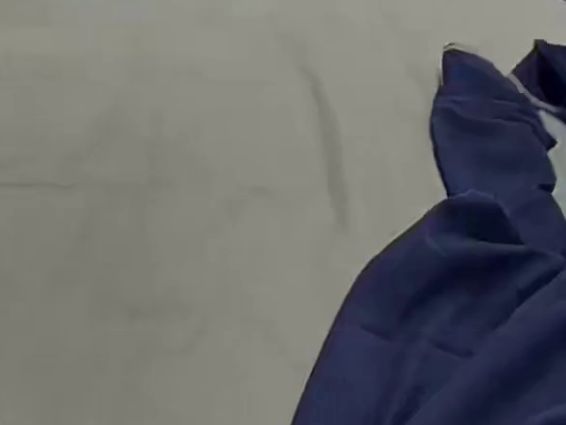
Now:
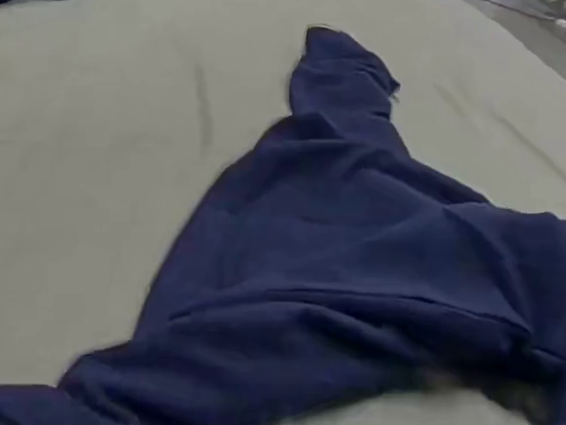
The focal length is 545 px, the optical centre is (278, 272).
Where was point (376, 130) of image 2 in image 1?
[544, 215]
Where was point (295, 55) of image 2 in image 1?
[432, 83]
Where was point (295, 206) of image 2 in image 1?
[466, 337]
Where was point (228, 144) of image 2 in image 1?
[367, 216]
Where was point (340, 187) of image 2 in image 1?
[515, 306]
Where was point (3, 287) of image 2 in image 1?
out of view
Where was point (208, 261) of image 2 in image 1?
out of view
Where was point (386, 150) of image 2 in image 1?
out of view
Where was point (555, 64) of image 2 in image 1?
out of view
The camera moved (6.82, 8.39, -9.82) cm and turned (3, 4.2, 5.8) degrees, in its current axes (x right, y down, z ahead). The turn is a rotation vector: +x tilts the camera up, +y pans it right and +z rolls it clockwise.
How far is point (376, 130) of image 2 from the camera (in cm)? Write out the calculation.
Same point in image 1: (544, 215)
Lens distortion: too large to triangulate
Depth by eye ≈ 44.6 cm
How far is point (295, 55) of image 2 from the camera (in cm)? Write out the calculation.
Same point in image 1: (432, 83)
Lens distortion: too large to triangulate
Depth by eye ≈ 59.6 cm
